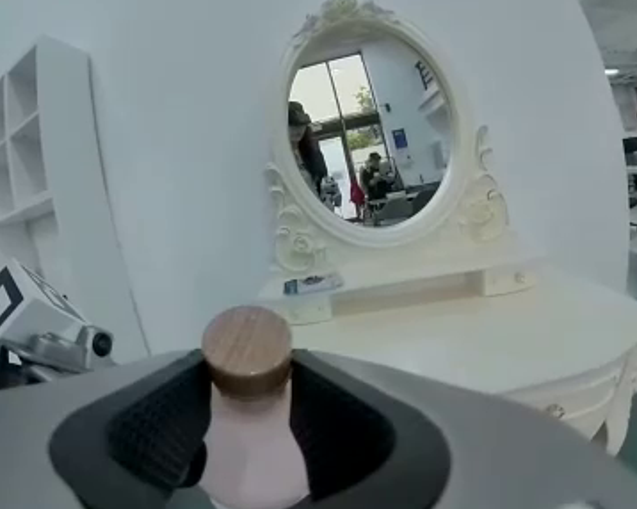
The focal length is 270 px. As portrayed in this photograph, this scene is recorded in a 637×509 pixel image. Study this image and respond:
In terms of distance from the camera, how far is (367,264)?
30.43 inches

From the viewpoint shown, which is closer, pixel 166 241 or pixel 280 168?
pixel 280 168

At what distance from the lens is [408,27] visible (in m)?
0.591

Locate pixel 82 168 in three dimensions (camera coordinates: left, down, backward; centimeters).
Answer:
(87.9, -31.1, -73.3)

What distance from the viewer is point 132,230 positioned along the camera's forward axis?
88.5 cm

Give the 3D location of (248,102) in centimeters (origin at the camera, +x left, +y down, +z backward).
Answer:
(19.9, -46.2, -71.6)

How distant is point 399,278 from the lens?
2.205 feet

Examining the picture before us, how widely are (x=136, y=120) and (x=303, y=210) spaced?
0.731m

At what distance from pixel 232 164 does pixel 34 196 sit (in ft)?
2.533

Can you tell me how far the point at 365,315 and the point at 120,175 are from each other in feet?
3.298

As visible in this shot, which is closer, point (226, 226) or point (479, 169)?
point (479, 169)

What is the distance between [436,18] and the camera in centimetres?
58.3

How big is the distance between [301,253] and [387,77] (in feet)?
1.851

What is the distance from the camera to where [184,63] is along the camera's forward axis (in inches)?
27.55

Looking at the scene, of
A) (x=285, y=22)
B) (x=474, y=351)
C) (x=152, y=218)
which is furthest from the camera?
(x=152, y=218)

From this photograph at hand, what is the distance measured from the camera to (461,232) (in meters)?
0.737

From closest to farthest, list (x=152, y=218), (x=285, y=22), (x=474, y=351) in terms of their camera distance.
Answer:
(x=474, y=351) < (x=285, y=22) < (x=152, y=218)

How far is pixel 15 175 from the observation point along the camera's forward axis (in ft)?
1.989

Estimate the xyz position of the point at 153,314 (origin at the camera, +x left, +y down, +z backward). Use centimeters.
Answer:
(65.7, 26.5, -96.7)

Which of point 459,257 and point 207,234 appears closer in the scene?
point 459,257

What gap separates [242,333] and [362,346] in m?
0.518

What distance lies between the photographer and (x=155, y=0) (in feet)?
2.083
